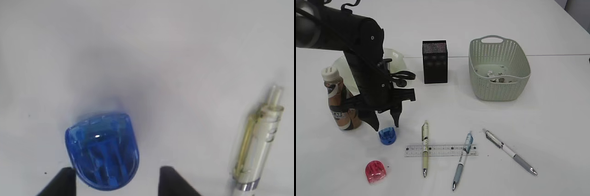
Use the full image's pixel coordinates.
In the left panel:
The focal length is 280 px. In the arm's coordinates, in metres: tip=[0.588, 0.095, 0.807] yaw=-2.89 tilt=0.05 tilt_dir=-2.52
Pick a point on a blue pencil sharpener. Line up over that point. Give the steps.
Blue pencil sharpener: pixel (101, 150)
Spot straight below the gripper: (114, 155)
Offset right in the image ≈ -0.006 m
Offset up in the image ≈ 0.004 m
Image right, in the arm's axes = (cos(yaw), sin(yaw)) = (cos(-2.89), sin(-2.89)) = (-0.969, -0.249)
Image up, in the arm's axes = (-sin(yaw), cos(yaw)) = (0.249, -0.969)
Move = offset right × image right + offset up × image up = -0.006 × (-0.969, -0.249) + 0.004 × (0.249, -0.969) = (0.007, -0.002) m
Target = tip + move = (0.588, 0.095) + (0.007, -0.002) = (0.595, 0.093) m
Length of the move = √(0.007² + (-0.002)²) = 0.007 m
Lined up before the move (within 0.02 m)? 0.007 < 0.02, so yes
